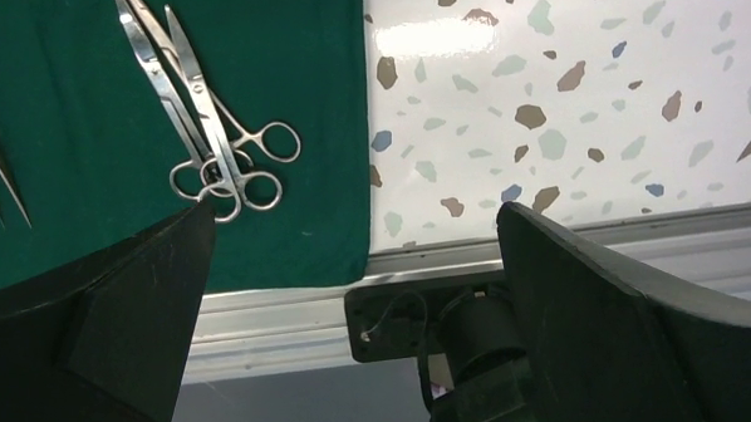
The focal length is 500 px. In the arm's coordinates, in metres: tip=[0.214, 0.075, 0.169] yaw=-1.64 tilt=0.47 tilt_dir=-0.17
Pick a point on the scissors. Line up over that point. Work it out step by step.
Scissors: at (162, 39)
Where the gripper would land: (345, 78)
Error right in the picture ~ -0.103 m
Error up in the picture ~ 0.025 m
Picture right, in the arm's axes = (cos(yaw), sin(yaw)) = (cos(-1.64), sin(-1.64)) = (-0.069, -0.998)
Picture up, in the arm's axes = (-sin(yaw), cos(yaw)) = (0.998, -0.069)
Move = error right * picture right + error up * picture up = -0.103 * (-0.069, -0.998) + 0.025 * (0.998, -0.069) = (0.032, 0.101) m
Target = tip + move = (0.214, 0.075) + (0.032, 0.101) = (0.246, 0.176) m
Distance to move = sqrt(0.032**2 + 0.101**2) = 0.106 m
Lined up before the move (within 0.02 m)? 0.106 >= 0.02, so no
